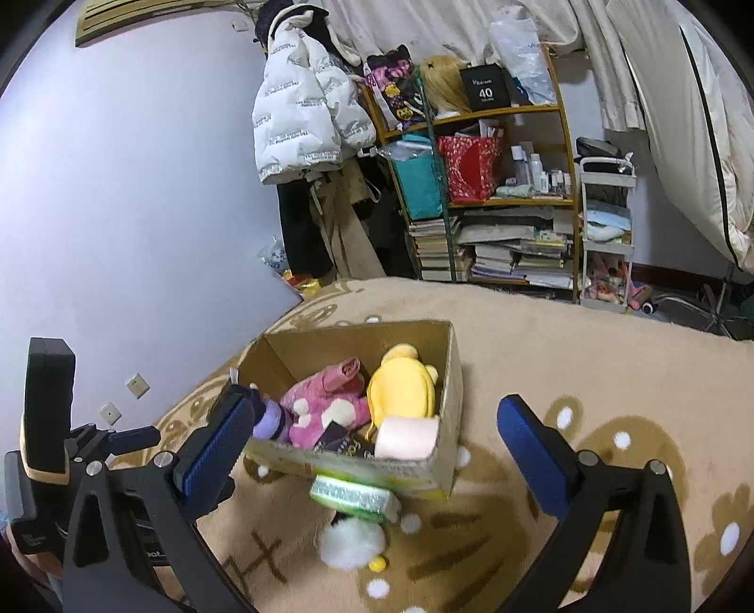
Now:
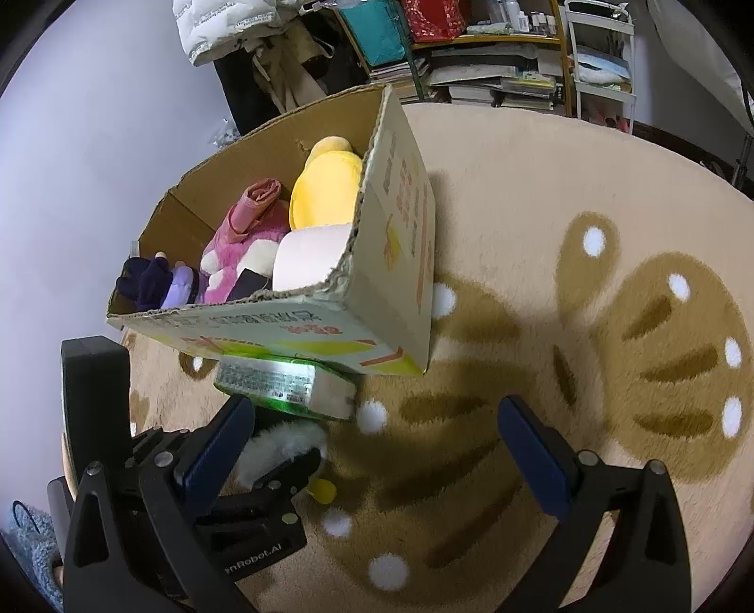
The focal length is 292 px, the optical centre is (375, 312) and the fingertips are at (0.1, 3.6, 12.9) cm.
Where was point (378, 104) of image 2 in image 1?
[447, 342]
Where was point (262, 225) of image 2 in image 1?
[343, 389]
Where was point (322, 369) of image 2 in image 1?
[390, 493]
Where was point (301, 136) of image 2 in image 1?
[385, 337]
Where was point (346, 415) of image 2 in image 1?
[395, 521]
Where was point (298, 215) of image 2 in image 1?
[375, 392]
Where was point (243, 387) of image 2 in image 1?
[335, 498]
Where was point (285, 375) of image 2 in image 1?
[368, 495]
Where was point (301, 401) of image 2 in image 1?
[379, 511]
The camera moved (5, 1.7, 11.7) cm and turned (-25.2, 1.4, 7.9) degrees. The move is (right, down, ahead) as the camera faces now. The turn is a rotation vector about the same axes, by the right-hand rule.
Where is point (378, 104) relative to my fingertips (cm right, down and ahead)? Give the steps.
Same point in image 1: (447, 342)
Lens distortion: too large to triangulate
Depth by eye ≈ 14.6 cm
Right of the camera ≈ 0.2 cm
Down from the camera ≈ -12.8 cm
From the fingertips = (right, down, depth) − fingertips = (0.2, -12.8, 14.6) − (0.1, 3.6, 12.9) = (0.1, -16.4, 1.7) cm
Is that point where the fingertips would close? no
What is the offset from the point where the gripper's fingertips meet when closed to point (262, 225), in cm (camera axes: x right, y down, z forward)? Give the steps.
Same point in image 1: (343, 389)
Lens distortion: too large to triangulate
Depth by eye ≈ 21.6 cm
Right of the camera ≈ -9.2 cm
Down from the camera ≈ -7.1 cm
From the fingertips = (right, down, depth) − fingertips = (-9.2, -7.1, 21.6) − (0.1, 3.6, 12.9) = (-9.3, -10.7, 8.7) cm
Is that point where the fingertips would close? no
